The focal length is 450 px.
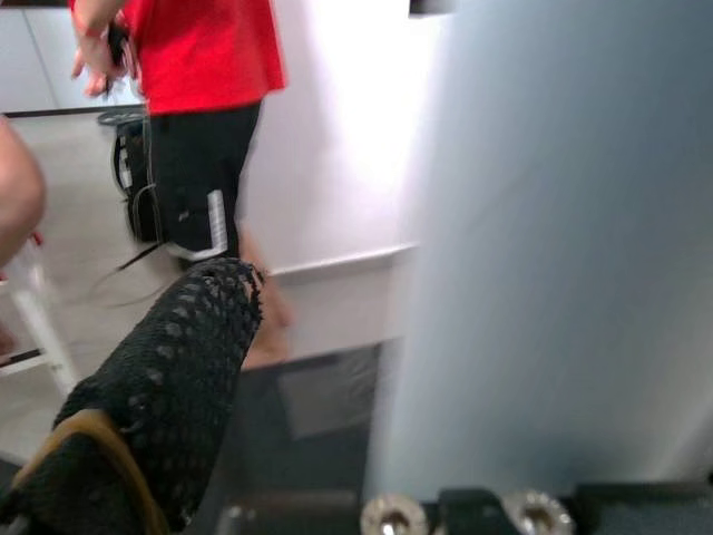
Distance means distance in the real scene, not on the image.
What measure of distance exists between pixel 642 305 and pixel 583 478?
23mm

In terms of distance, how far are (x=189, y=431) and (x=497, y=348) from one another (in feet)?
0.150

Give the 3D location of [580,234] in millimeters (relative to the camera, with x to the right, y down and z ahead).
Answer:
(23, -3, 47)

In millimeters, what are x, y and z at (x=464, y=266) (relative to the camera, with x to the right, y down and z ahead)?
(13, 0, 54)

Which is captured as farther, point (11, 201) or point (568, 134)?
point (11, 201)

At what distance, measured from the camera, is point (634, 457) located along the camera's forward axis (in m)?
0.054

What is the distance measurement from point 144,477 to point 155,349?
0.018 meters

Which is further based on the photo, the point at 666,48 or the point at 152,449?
the point at 152,449

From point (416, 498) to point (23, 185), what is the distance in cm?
90.5

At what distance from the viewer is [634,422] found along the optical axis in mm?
53

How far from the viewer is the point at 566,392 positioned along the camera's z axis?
5.2cm

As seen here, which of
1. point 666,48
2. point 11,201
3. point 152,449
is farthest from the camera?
point 11,201

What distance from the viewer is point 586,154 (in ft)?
0.150

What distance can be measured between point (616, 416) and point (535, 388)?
0.010 meters

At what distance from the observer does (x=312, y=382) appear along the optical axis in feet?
1.095

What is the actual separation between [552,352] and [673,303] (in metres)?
0.013

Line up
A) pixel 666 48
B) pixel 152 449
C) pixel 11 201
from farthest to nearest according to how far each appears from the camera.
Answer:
pixel 11 201 > pixel 152 449 > pixel 666 48

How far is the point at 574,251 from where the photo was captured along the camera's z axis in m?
0.046

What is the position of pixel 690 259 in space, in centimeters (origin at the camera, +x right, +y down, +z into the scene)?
(3.3, -0.1, 4.5)

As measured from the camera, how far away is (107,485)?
61mm

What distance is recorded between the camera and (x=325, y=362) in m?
0.349

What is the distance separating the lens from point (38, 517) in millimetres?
56
